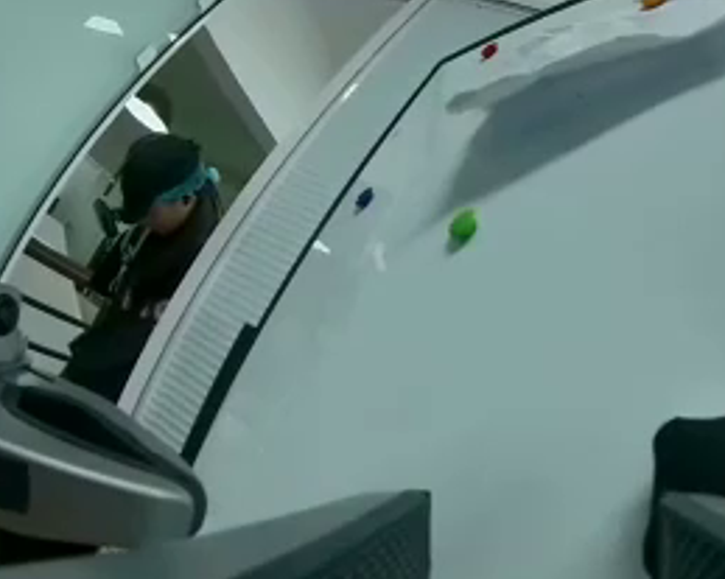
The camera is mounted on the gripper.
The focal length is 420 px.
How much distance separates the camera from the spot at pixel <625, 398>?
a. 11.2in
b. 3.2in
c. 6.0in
c. 6.0in
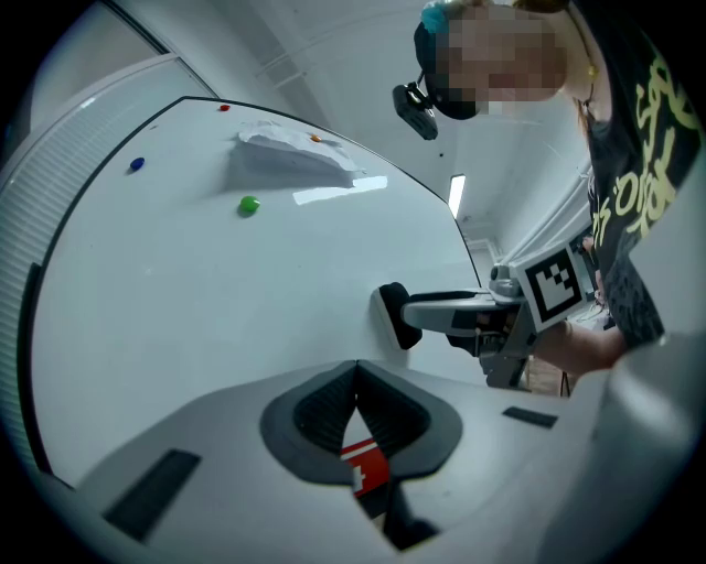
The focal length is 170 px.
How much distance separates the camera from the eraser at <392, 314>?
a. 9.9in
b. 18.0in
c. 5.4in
a. 9.9in
